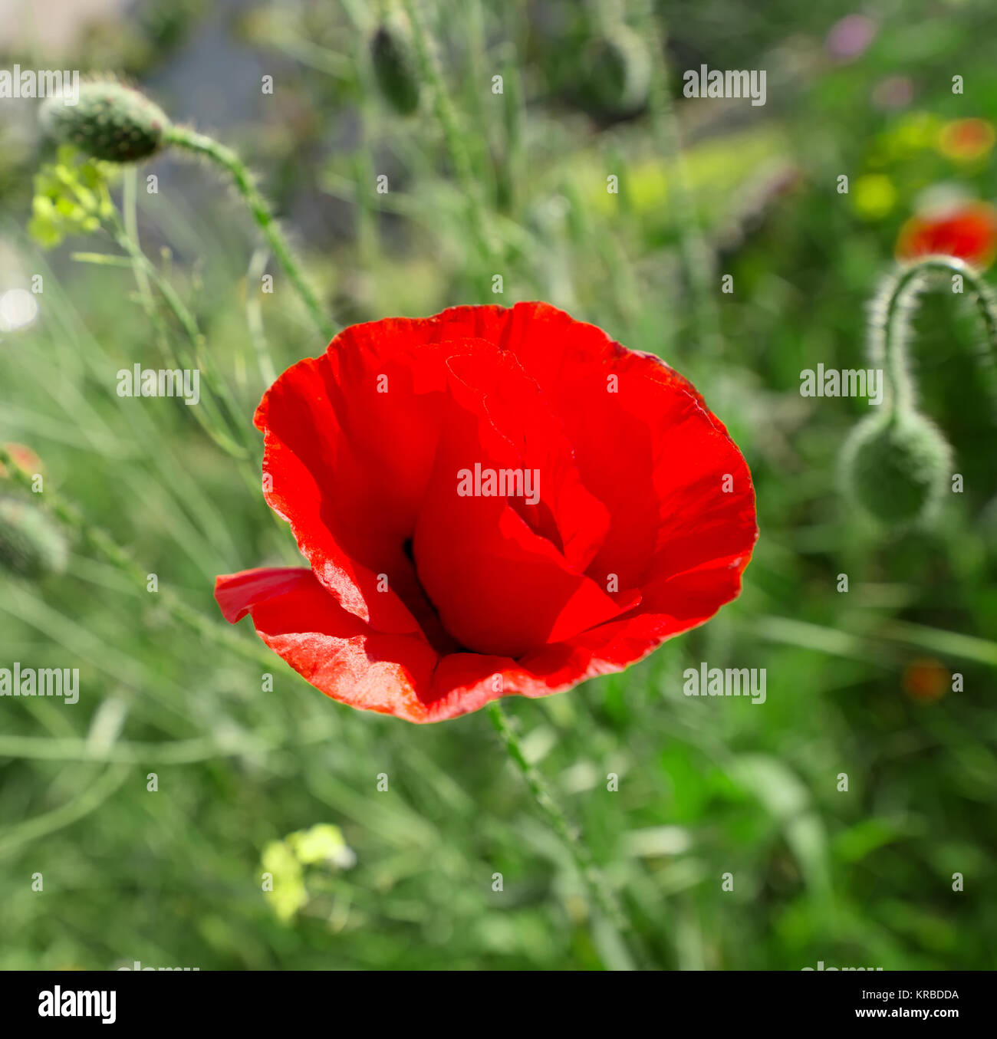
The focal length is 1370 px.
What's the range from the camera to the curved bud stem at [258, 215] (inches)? 8.3
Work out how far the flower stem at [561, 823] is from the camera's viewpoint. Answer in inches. 7.4
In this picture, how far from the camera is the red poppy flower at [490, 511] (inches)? 6.8
